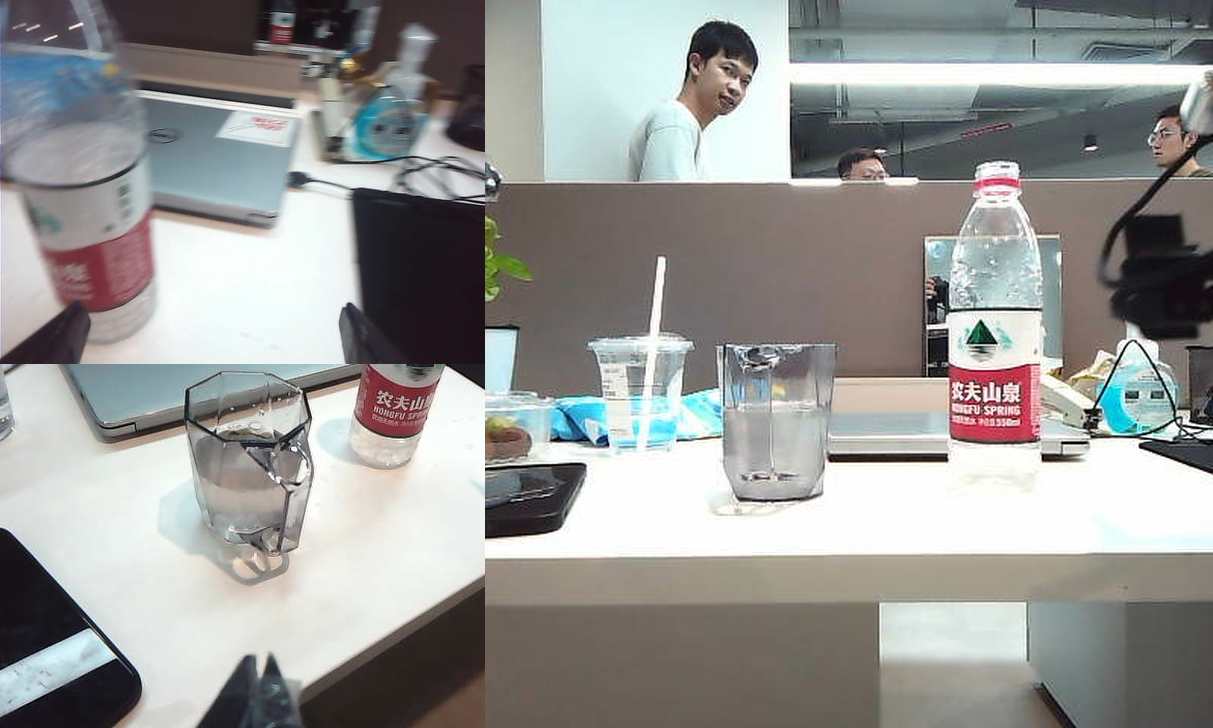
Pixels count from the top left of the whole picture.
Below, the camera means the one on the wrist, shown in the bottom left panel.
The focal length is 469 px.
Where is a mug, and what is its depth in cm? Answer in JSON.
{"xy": [250, 469], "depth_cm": 27.7}
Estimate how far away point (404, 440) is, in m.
0.399
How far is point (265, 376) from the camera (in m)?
0.321
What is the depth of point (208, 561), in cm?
32.8
